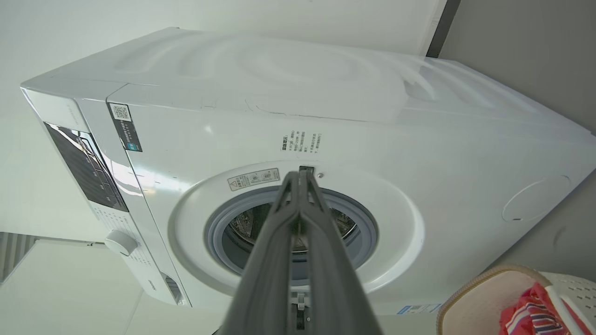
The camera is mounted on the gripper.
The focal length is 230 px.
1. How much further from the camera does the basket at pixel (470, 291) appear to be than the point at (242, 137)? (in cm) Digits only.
14.3
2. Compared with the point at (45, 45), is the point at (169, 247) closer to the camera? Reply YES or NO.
YES
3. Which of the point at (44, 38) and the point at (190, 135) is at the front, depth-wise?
point at (190, 135)
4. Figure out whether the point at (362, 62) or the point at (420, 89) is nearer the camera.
point at (420, 89)
